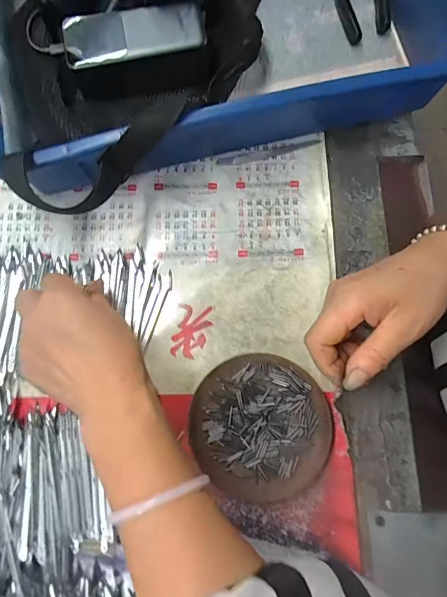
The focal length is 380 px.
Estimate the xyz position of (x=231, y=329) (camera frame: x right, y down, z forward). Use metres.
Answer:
(0.007, 0.029, 0.355)

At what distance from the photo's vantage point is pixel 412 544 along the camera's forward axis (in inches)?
12.39

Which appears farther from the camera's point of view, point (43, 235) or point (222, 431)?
point (43, 235)

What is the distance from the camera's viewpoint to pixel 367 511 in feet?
1.06

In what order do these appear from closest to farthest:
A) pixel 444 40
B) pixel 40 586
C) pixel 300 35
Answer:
pixel 40 586
pixel 444 40
pixel 300 35

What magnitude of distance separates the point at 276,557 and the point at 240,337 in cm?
18.3

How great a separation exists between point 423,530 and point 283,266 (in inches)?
9.85

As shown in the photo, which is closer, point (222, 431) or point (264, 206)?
point (222, 431)

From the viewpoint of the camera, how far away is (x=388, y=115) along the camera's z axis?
0.37 m

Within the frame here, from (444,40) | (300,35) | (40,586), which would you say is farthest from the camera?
(300,35)

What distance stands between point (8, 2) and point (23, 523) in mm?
502

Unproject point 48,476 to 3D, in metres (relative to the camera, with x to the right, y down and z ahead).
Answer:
(-0.140, 0.143, 0.305)

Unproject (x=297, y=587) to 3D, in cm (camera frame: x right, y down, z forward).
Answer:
(4.0, 15.4, 20.5)

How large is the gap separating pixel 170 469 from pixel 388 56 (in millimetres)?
448

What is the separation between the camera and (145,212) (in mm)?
376

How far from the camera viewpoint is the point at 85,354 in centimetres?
24.6

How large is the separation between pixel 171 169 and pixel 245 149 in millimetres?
77

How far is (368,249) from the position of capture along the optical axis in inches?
14.57

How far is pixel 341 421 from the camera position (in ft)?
1.10

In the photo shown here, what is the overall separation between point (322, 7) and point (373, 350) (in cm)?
37.8

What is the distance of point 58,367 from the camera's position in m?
0.25

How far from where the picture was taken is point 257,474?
0.32 metres

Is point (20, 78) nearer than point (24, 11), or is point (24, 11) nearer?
point (20, 78)
